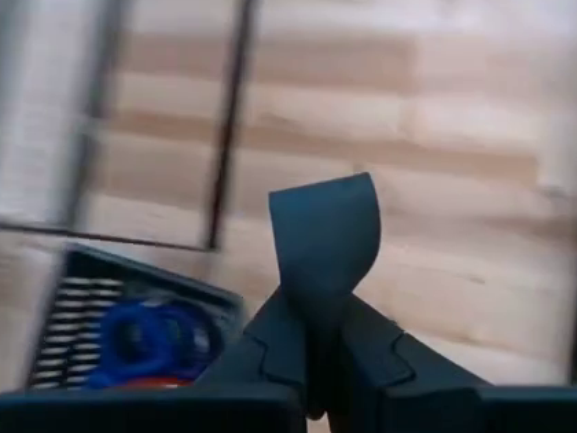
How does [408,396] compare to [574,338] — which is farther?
[574,338]

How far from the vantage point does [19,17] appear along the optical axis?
337 millimetres

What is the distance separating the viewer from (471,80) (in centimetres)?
25.7

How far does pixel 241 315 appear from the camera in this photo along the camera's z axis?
0.265 metres

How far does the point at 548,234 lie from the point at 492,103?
0.255ft

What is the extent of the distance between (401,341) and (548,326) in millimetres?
205

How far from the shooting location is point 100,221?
0.988 feet

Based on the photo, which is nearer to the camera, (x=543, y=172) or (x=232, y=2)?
(x=543, y=172)

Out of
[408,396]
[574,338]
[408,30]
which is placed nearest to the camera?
[408,396]

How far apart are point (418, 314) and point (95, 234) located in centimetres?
21.5

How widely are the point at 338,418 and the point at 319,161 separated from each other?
0.672 feet

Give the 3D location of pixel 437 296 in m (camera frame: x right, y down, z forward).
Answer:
(0.082, 0.044, 0.249)

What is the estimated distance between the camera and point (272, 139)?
0.921 ft

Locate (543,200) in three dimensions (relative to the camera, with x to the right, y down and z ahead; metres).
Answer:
(0.136, -0.009, 0.242)

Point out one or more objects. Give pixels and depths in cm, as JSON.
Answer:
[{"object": "bent black strip", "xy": [326, 237], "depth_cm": 7.9}]

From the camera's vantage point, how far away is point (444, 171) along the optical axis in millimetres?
256

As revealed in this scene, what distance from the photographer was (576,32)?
24.8cm

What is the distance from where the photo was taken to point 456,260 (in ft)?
0.818
